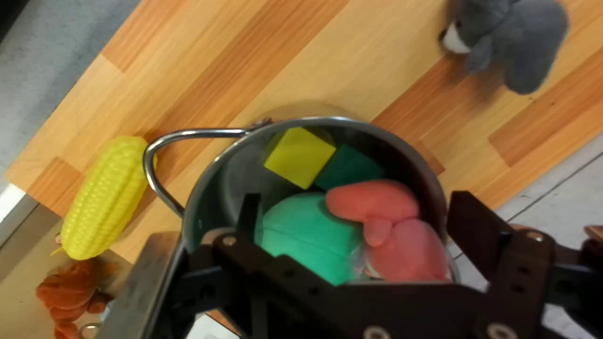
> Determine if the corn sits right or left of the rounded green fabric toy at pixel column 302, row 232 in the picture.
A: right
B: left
B: left
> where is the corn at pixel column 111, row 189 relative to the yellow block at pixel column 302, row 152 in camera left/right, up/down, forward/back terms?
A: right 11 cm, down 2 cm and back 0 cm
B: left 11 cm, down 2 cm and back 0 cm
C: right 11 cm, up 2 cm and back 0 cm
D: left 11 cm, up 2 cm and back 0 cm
B: left 11 cm, down 2 cm and back 0 cm
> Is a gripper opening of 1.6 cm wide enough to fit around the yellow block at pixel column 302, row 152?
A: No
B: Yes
A: No
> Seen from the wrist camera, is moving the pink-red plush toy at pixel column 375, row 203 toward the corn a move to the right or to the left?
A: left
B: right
A: left
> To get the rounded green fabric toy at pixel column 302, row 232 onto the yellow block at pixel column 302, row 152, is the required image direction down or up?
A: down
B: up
B: up
